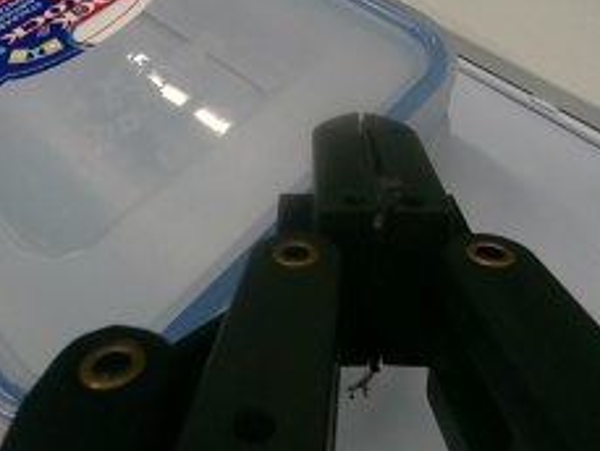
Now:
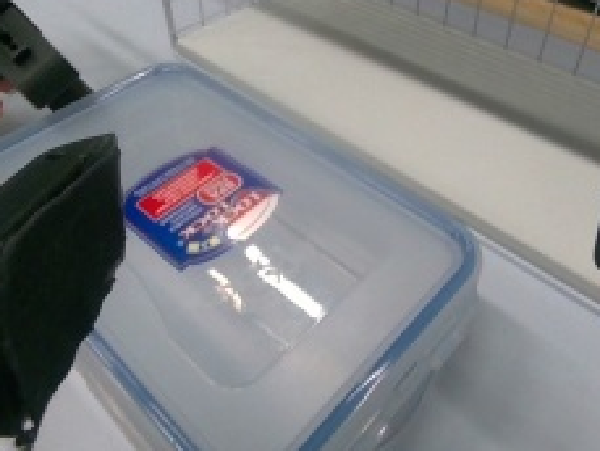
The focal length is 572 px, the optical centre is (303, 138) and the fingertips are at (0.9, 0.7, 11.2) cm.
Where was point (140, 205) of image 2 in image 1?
out of view
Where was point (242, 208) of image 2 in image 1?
[101, 2]
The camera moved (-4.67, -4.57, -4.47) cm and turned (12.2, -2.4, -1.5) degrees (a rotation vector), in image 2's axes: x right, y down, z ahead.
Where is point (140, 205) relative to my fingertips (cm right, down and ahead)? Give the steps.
Match in image 1: out of view, so can't triangulate
Estimated depth ≈ 21.9 cm
Right of the camera = (x − centre x) × depth ÷ focal length = (140 − 303) × 21.9 ÷ 572 = -6.2 cm
Down from the camera = (y − centre y) × depth ÷ focal length = (205 − 138) × 21.9 ÷ 572 = 2.6 cm
Offset = (right, down, depth) − fingertips = (-6.2, 2.6, 21.9) − (0.9, 0.7, 11.2) = (-7.1, 1.9, 10.7) cm
Between the fingers? no
